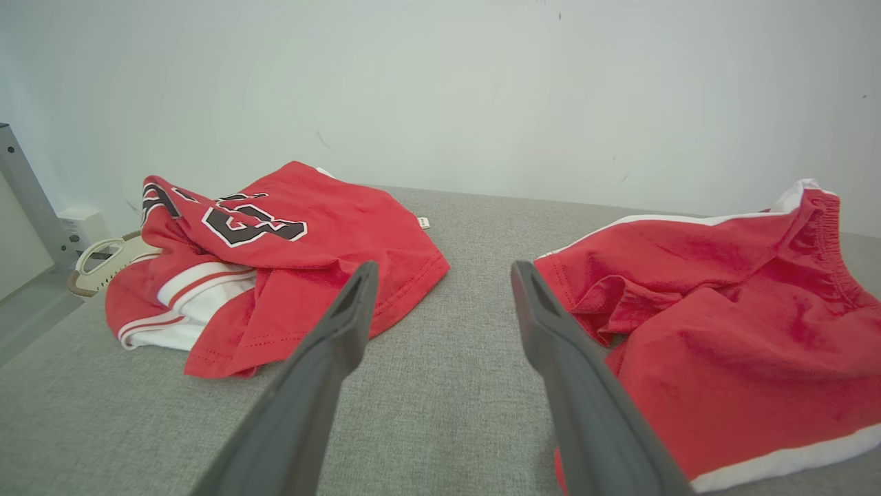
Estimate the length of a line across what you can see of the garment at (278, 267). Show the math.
Physical size ≈ 24.0 cm
Endpoints: (109, 284), (440, 252)
Size in pixels = √((440 - 109)² + (284 - 252)²) = 333 px
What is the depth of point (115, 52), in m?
0.55
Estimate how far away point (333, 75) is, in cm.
54.8
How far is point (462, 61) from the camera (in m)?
0.53
